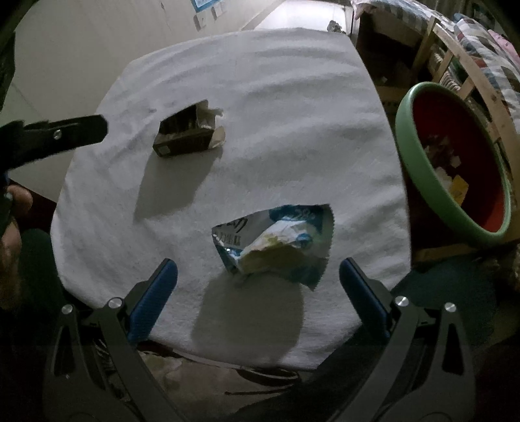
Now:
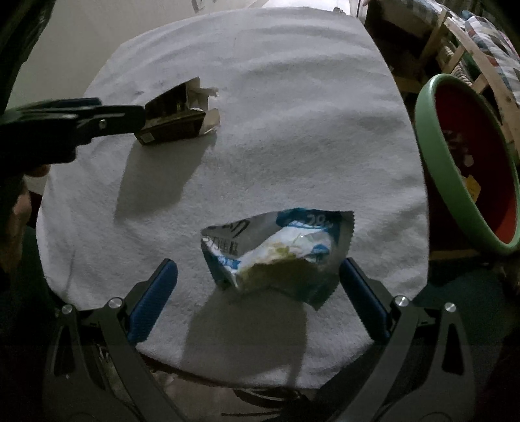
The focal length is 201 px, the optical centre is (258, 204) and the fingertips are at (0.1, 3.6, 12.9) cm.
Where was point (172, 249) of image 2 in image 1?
[185, 242]
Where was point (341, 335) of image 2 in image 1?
[332, 315]
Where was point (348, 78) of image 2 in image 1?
[335, 95]
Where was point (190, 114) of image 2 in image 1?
[201, 131]
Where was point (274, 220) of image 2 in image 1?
[268, 216]
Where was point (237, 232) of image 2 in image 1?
[239, 227]
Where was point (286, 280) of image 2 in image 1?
[280, 264]
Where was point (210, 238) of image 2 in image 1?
[218, 233]
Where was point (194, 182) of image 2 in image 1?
[204, 187]
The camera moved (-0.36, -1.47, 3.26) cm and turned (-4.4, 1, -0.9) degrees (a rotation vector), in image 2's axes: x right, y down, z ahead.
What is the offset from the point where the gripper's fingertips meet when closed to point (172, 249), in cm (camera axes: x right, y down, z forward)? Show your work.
In image 1: (185, 242)
Lens distortion: small
Corrected for the turn = (185, 242) rotated by (4.4, -1, 0.9) degrees = (181, 225)
Disparity in y = 225 - 249 = -24 px
Pixels from centre = 225 - 204 = 21 px
Depth = (focal length · move down - pixels from centre · move ahead) / disparity = (201 · (-1.47) - 21 · 3.26) / (-24) = (-295.47 - 68.46) / (-24) = -363.93 / (-24) = 15.2 cm
Right of the camera ≈ -7.2 cm
Down from the camera ≈ 3.7 cm
From the fingertips = (right, down, depth) - fingertips = (-7.2, 3.7, 15.2) - (0.1, 3.6, 12.9) = (-7.3, 0.1, 2.3) cm
Would the fingertips close on that exact spot? no
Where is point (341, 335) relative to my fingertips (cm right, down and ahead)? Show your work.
In image 1: (332, 315)
Lens distortion: too large to triangulate
Estimated depth ≈ 11.8 cm
Right of the camera ≈ 6.2 cm
Down from the camera ≈ 9.9 cm
From the fingertips = (right, down, depth) - fingertips = (6.2, 9.9, 11.8) - (0.1, 3.6, 12.9) = (6.1, 6.3, -1.1) cm
Would the fingertips close on that exact spot? no
